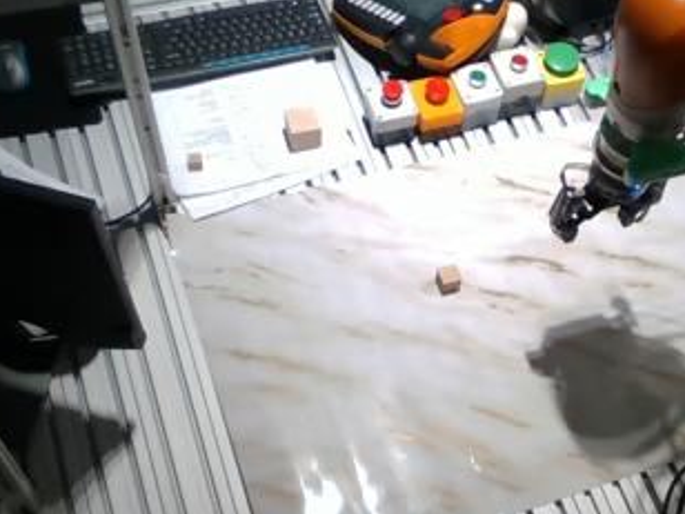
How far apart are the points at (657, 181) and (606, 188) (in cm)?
9.4
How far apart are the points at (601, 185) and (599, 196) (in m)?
0.032
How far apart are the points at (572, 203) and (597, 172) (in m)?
0.049
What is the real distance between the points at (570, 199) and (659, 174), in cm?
12.4
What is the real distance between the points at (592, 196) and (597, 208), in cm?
2.1
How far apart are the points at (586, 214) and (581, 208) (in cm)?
1.2
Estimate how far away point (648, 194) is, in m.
1.309
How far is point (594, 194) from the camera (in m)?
1.237
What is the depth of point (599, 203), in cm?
125.5
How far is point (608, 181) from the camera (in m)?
1.199
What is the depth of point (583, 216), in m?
1.268
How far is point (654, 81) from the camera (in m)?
1.005
